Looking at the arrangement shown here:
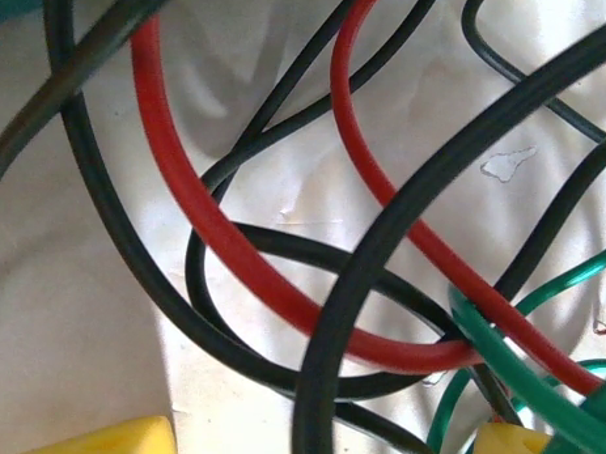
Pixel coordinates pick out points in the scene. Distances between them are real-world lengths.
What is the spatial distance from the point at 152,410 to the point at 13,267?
0.120ft

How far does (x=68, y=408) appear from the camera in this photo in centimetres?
9.2

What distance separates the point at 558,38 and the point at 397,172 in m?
0.06

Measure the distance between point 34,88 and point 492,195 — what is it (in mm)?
101

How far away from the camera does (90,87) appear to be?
0.350ft

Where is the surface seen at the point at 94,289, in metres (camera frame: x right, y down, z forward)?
(-0.039, 0.012, 0.097)

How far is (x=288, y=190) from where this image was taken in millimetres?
111

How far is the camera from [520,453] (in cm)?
7.4

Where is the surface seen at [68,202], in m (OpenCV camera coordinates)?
(-0.045, -0.005, 0.100)

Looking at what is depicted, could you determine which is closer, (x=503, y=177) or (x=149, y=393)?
(x=149, y=393)

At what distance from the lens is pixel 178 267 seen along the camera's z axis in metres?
0.10

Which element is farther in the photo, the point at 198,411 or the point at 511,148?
the point at 511,148

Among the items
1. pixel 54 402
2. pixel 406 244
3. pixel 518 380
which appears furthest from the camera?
pixel 406 244

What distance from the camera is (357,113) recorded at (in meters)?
0.12

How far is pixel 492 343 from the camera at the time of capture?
0.230ft

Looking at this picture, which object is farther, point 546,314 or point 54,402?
point 546,314

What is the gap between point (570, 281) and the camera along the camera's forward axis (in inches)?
4.66

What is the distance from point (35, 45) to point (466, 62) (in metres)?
0.10

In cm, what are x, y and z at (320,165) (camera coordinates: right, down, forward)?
(0.4, -1.3, 11.3)

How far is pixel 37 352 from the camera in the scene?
0.304 ft

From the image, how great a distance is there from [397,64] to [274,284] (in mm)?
79

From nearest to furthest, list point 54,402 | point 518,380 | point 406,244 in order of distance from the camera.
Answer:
point 518,380 < point 54,402 < point 406,244
